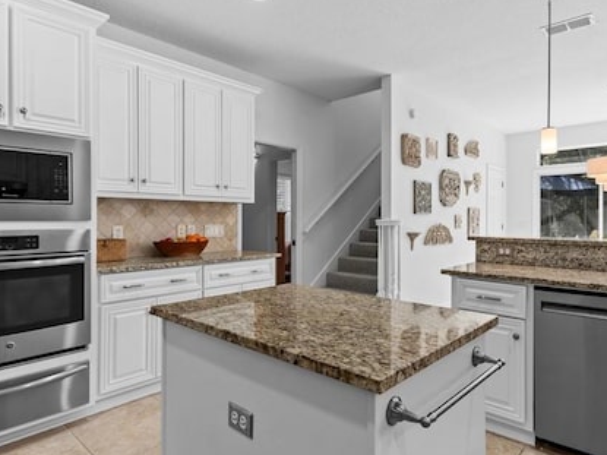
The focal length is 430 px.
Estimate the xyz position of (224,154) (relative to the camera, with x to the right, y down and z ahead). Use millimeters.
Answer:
(-668, -633, 3717)

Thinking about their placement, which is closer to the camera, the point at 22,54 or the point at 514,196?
the point at 22,54

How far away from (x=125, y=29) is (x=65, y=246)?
1947 millimetres

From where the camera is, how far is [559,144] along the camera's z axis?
273 inches

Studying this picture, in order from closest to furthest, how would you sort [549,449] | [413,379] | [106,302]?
[413,379] → [549,449] → [106,302]

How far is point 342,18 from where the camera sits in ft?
10.5

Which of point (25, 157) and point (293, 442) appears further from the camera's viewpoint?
point (25, 157)

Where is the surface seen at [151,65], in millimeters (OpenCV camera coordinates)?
(-1104, -1193, 3189)

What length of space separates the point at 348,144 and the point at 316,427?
4.98 meters

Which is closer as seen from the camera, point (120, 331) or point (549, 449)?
point (549, 449)

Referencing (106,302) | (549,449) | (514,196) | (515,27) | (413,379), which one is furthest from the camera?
(514,196)

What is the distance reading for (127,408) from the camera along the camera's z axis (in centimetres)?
287

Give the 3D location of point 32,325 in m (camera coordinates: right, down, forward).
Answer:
(-1.47, 0.53, 2.44)

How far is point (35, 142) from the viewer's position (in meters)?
2.46

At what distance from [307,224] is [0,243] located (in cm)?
317

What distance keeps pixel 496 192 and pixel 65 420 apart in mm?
6857

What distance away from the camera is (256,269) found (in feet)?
11.9

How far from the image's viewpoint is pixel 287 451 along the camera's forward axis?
3.51 ft

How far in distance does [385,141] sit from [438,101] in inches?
55.9

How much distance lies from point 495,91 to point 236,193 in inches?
137

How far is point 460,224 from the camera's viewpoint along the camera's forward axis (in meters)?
5.89

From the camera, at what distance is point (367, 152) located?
19.7 ft

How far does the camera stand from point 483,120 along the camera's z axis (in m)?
6.61
